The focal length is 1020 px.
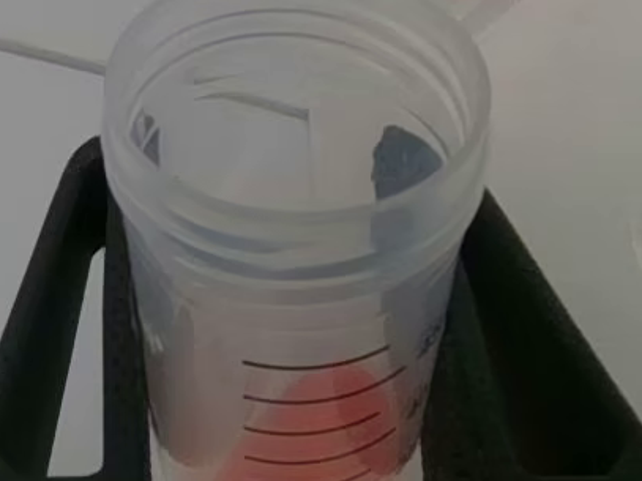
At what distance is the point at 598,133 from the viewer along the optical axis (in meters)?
0.342

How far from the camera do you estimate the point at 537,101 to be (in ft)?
1.208

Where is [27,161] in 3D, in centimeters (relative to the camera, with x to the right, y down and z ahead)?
(-11.5, -3.1, 38.5)

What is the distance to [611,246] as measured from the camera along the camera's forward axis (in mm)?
331

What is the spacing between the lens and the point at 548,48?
36.8 cm

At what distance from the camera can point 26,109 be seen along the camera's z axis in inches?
15.48

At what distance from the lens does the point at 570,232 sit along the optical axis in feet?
1.138

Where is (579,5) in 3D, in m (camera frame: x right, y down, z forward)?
(0.086, -0.080, 0.356)

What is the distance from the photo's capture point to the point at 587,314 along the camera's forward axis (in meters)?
0.335

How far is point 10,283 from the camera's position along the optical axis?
363mm

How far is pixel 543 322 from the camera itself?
0.319 ft
